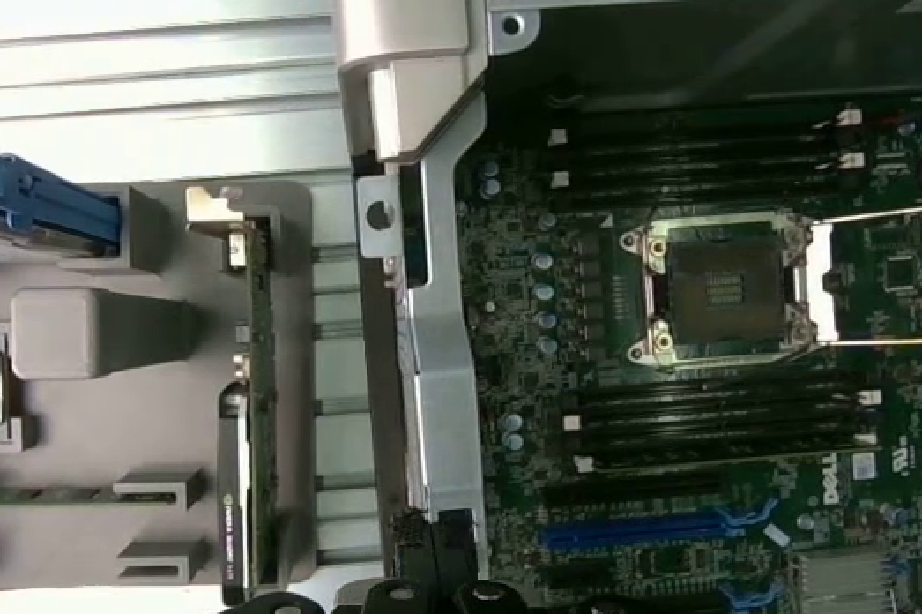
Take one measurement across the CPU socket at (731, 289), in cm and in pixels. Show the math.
Physical span ≈ 7.7 cm
Edges: (643, 295), (793, 285)
Apparent span = √((793 - 643)² + (295 - 285)²) = 150 px
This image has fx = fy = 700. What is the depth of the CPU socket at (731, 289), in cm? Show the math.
Distance = focal length × physical span / apparent span = 700 × 7.7 / 150 = 35.9 cm
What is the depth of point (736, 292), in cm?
34.4
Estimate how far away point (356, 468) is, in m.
0.365
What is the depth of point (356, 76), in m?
0.207
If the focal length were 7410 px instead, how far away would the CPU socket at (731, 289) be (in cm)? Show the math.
Distance = focal length × physical span / apparent span = 7410 × 7.7 / 150 = 380.4 cm
